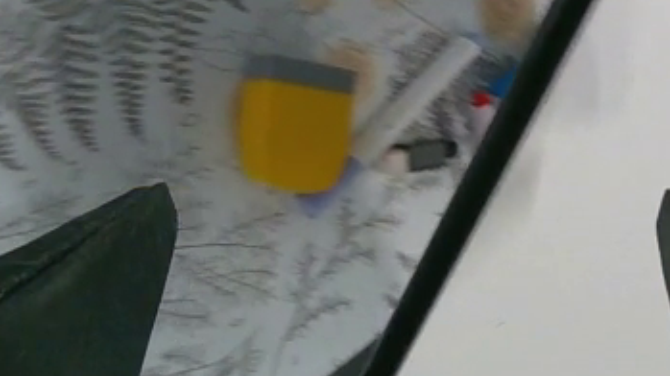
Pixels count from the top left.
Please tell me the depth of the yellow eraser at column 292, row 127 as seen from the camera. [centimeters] 32.4 cm
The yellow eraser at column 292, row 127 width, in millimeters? 47 mm
